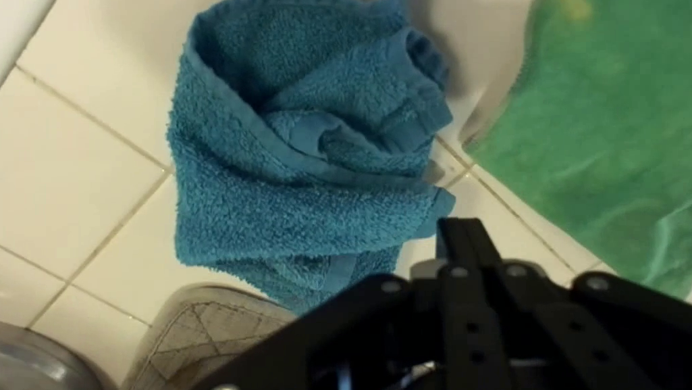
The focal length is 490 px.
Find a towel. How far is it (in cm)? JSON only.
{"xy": [302, 215], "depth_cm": 21.3}
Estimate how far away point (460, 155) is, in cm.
25.6
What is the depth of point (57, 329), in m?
0.327
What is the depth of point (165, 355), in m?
0.321
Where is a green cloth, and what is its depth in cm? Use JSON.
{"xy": [653, 119], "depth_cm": 24.1}
